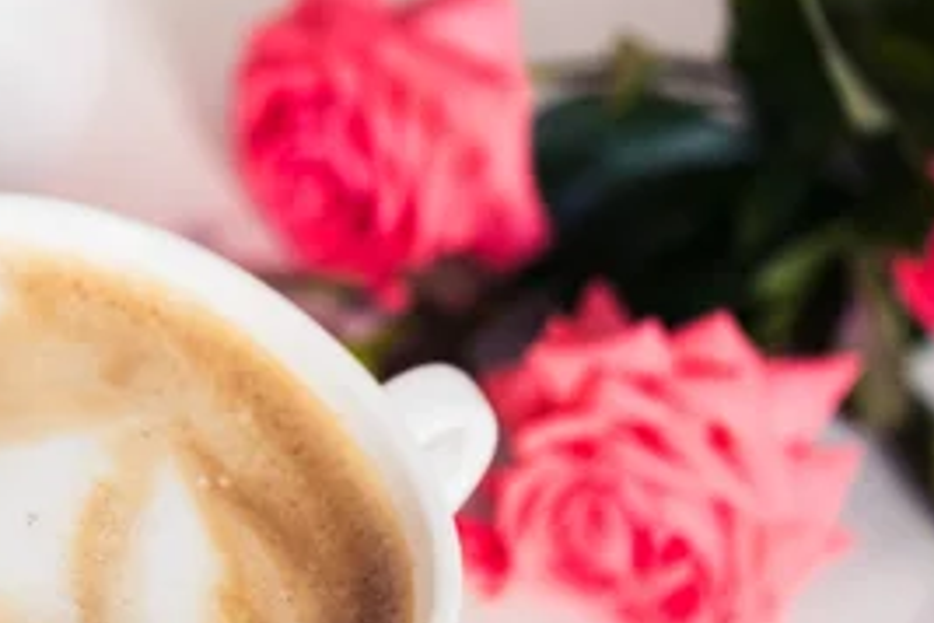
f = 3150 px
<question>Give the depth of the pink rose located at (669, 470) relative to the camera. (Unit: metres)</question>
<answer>About 0.49 m</answer>
